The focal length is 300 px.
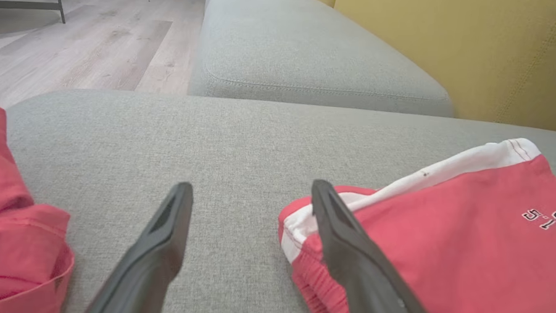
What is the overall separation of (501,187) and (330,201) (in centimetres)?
24.7

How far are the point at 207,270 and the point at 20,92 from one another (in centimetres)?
129.3

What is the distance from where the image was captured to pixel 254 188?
25.0 centimetres

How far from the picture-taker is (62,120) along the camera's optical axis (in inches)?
11.98

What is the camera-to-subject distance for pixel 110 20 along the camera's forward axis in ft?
6.42

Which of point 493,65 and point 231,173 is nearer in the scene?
point 231,173

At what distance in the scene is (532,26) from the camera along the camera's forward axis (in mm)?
578

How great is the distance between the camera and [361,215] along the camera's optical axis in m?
0.19

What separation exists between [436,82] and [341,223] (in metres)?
0.76

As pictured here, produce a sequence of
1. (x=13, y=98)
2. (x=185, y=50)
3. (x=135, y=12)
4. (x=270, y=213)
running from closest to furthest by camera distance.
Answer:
(x=270, y=213), (x=13, y=98), (x=185, y=50), (x=135, y=12)

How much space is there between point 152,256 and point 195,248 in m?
0.13

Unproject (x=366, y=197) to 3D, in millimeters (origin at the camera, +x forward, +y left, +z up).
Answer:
(196, -56, -26)

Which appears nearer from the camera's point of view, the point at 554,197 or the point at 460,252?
the point at 460,252

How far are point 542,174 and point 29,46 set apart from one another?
6.403 feet

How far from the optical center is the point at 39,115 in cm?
31.0

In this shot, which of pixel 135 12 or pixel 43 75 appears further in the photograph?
pixel 135 12

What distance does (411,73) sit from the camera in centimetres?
70.3

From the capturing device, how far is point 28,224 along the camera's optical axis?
138mm

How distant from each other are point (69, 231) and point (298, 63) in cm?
52.7

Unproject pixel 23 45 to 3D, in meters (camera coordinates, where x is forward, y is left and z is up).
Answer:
(1.384, 1.277, 0.561)

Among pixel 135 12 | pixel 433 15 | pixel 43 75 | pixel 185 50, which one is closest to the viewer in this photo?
pixel 433 15

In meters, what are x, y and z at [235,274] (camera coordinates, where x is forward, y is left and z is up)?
(0.185, 0.027, -0.074)

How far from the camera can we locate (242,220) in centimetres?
22.0
